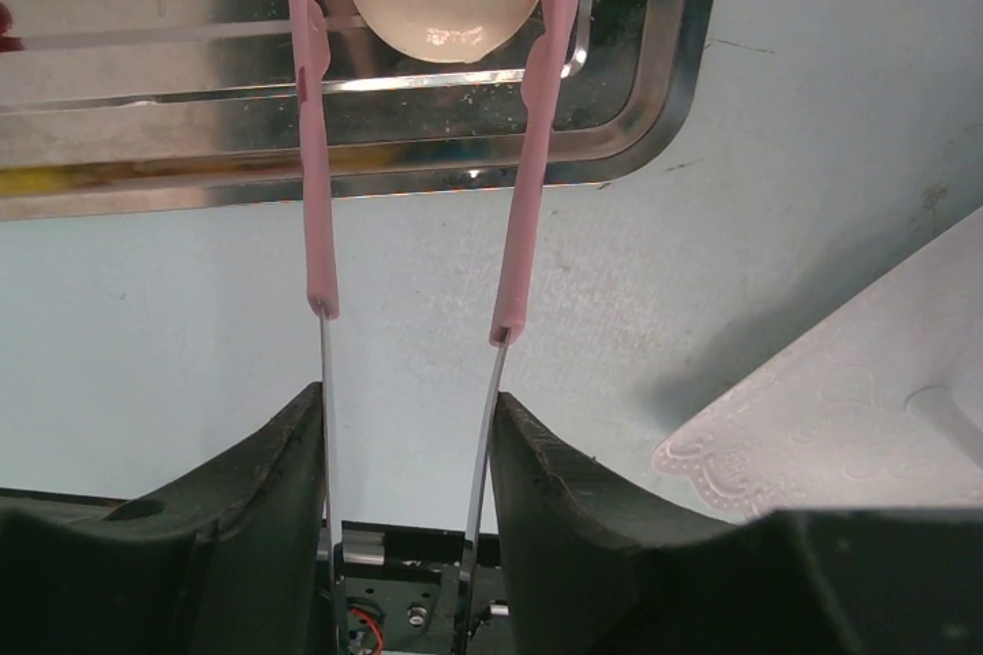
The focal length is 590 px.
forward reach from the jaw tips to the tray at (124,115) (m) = 0.14
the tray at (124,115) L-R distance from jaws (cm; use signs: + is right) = -12
